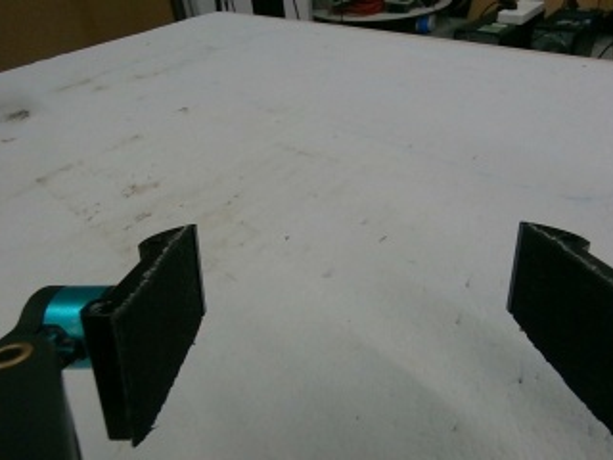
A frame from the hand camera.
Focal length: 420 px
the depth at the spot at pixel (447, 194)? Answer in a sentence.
The camera's distance to the spot at pixel (447, 194) comes out to 0.211 meters.
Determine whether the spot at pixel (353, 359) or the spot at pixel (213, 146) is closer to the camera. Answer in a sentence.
Of the spot at pixel (353, 359) and the spot at pixel (213, 146), the camera is closer to the spot at pixel (353, 359).
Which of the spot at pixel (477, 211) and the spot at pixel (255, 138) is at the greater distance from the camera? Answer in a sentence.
Between the spot at pixel (477, 211) and the spot at pixel (255, 138), the object deeper in the scene is the spot at pixel (255, 138).
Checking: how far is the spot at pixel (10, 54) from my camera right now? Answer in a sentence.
Seen from the camera, the spot at pixel (10, 54) lies at a depth of 1.465 meters.
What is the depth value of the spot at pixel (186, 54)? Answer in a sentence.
The camera's distance to the spot at pixel (186, 54) comes out to 0.462 meters.
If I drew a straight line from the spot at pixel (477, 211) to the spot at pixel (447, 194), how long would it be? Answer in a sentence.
Measured in 3D, the distance from the spot at pixel (477, 211) to the spot at pixel (447, 194) is 0.019 meters.
